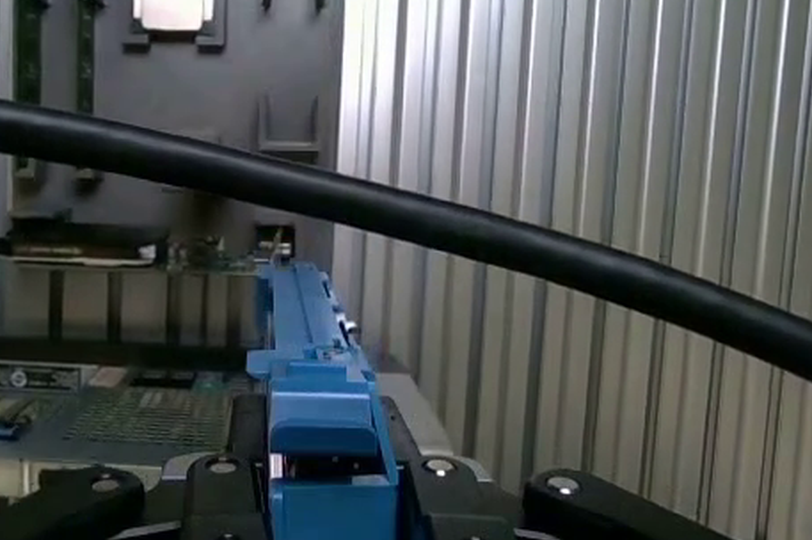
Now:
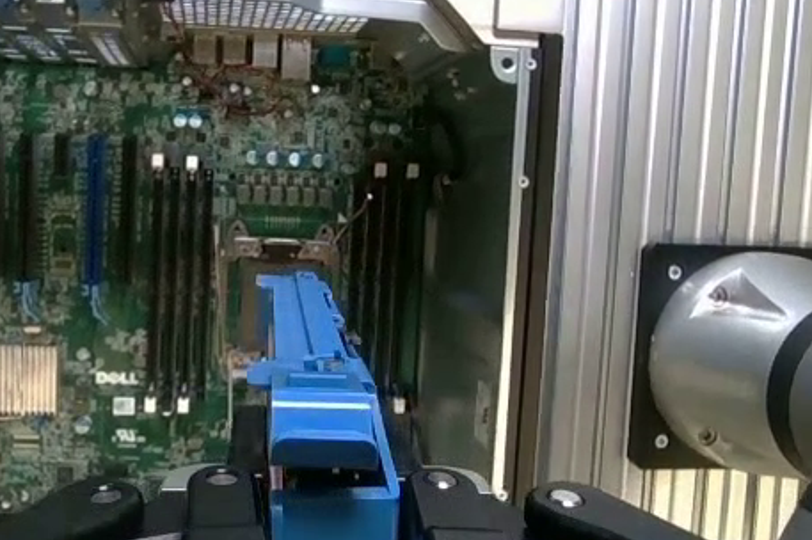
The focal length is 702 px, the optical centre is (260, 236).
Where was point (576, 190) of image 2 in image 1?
hidden
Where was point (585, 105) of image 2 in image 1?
[549, 420]
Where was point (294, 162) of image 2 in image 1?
hidden
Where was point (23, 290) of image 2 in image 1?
out of view
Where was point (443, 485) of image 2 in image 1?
on the gripper
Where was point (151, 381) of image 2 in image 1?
out of view
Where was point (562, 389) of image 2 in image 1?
out of view
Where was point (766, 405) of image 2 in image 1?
out of view
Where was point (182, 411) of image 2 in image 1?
out of view
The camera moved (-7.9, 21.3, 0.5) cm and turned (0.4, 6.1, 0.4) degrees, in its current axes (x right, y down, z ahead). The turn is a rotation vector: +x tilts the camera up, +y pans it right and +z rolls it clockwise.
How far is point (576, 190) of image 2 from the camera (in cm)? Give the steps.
In image 1: hidden, so can't triangulate
Depth by eye ~ 48.0 cm
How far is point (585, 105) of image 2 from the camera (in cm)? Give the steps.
In image 1: (549, 420)
Lens distortion: small
Corrected for the turn = (549, 420) rotated by (-0.4, -6.1, -0.4) degrees = (467, 417)
Disparity in y = 417 - 105 = 312 px
Pixels from centre = 417 - 236 = 181 px
Depth = (focal length * move down - pixels from centre * move ahead) / disparity = (702 * 21.3 - 181 * 0.5) / 312 = (14952.6 - 90.5) / 312 = 14862.1 / 312 = 47.6 cm
